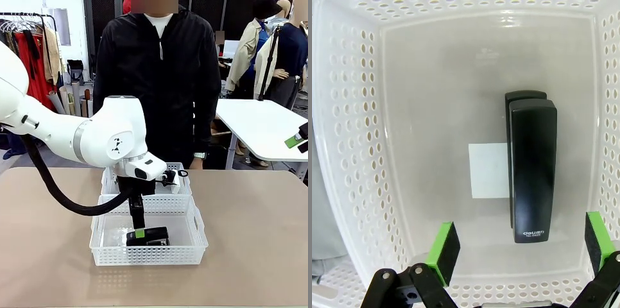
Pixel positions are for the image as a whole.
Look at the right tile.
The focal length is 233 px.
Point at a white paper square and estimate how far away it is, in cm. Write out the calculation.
Location: (488, 169)
Edge pixels: (487, 143), (490, 198)
Apparent size = sqrt((490 - 487)^2 + (198 - 143)^2) = 55 px
Actual size: about 5.0 cm
Distance = focal length * actual size / apparent size = 233 * 5.0 / 55 = 21.2 cm
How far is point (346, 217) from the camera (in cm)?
14.0
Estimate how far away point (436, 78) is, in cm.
17.8
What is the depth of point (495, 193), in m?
0.206
